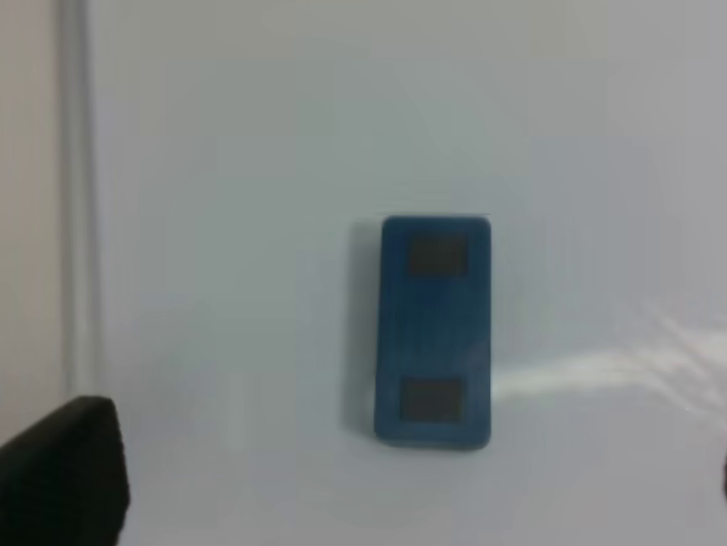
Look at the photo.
From the lens, the spot at <282, 243> is about 36 cm away.
In camera coordinates, the spot at <347, 221> has a depth of 36 cm.
The distance from the camera to the spot at <5, 241> is 37 cm.
